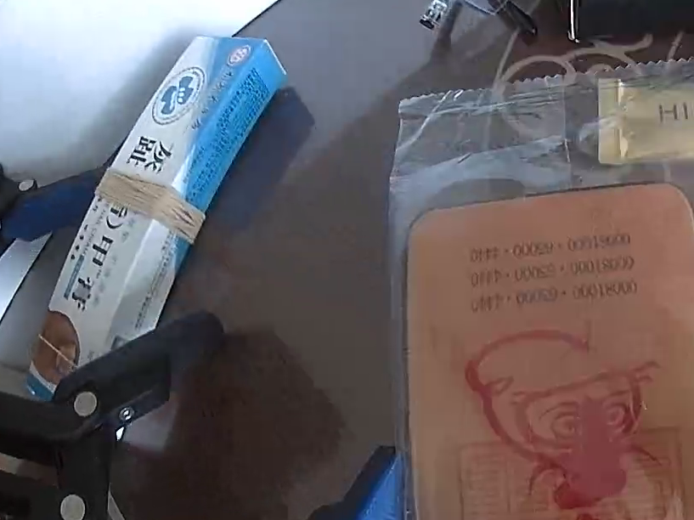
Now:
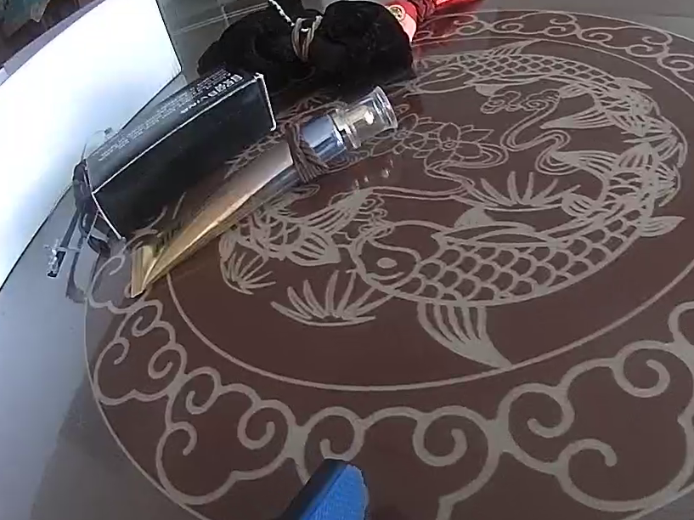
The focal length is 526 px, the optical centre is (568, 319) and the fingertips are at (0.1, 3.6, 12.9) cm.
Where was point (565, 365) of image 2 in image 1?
out of view
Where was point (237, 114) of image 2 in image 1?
out of view
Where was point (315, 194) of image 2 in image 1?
out of view
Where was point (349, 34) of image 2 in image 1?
out of view
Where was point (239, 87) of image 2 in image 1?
out of view
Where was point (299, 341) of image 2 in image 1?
out of view
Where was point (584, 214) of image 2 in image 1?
out of view
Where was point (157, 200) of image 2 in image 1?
[642, 20]
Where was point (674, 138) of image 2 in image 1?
out of view
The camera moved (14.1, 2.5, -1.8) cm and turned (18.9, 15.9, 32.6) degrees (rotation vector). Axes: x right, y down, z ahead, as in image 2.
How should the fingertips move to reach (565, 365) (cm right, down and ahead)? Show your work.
In image 1: out of view, so can't triangulate
Estimated depth ≈ 14.6 cm
Right of the camera = (x - centre x) · depth / focal length = (565 - 568) · 14.6 / 526 = -0.1 cm
Down from the camera = (y - centre y) · depth / focal length = (365 - 319) · 14.6 / 526 = 1.3 cm
Offset = (right, down, depth) - fingertips = (-0.1, 1.3, 14.6) - (0.1, 3.6, 12.9) = (-0.2, -2.3, 1.7) cm
Between the fingers? no
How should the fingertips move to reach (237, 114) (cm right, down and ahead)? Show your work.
In image 1: out of view, so can't triangulate
Estimated depth ≈ 21.0 cm
Right of the camera ≈ -16.5 cm
Down from the camera ≈ -10.2 cm
Offset = (right, down, depth) - fingertips = (-16.5, -10.2, 21.0) - (0.1, 3.6, 12.9) = (-16.6, -13.8, 8.1) cm
Between the fingers? no
